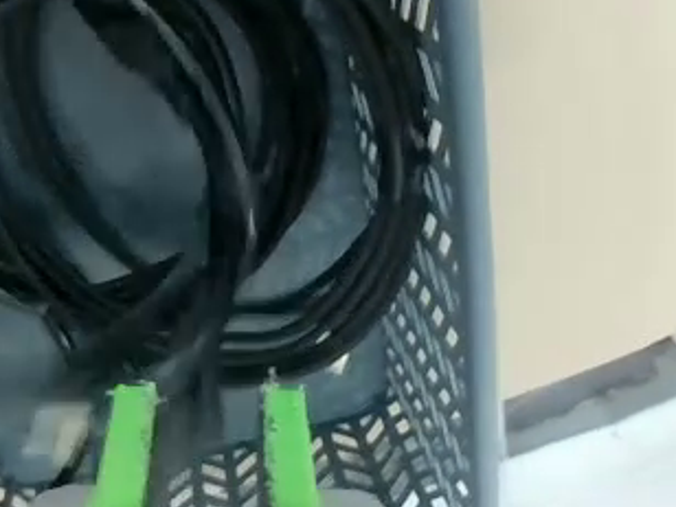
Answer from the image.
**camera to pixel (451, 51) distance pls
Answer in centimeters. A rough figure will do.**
19 cm, roughly.

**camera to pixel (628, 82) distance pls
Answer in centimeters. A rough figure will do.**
34 cm, roughly.

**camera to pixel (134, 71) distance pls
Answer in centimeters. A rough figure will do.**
28 cm, roughly.

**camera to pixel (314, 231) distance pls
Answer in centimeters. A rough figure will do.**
34 cm, roughly.

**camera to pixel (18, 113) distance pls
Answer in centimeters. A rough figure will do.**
28 cm, roughly.

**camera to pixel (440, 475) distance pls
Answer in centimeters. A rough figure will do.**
31 cm, roughly.

